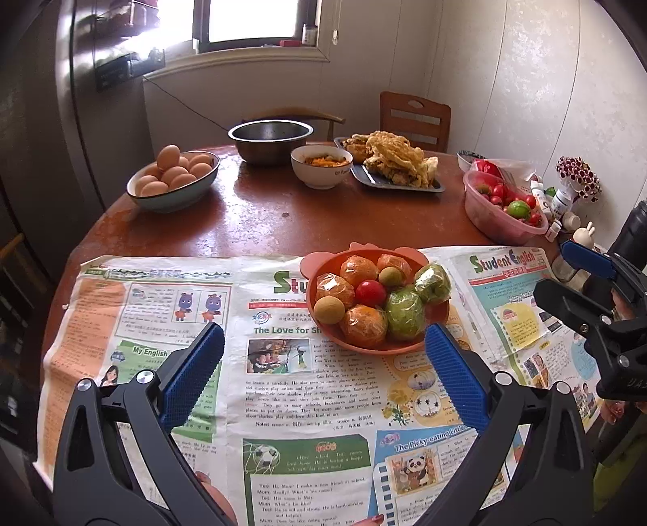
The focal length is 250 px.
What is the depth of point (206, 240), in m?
0.329
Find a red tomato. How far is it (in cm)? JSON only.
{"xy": [369, 293], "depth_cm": 24.1}
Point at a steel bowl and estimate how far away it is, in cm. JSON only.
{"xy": [266, 143], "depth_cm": 43.4}
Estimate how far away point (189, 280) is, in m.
0.268
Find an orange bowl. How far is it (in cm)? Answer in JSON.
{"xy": [315, 264], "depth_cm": 27.8}
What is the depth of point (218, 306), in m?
0.252
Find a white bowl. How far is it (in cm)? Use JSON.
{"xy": [320, 178], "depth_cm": 41.6}
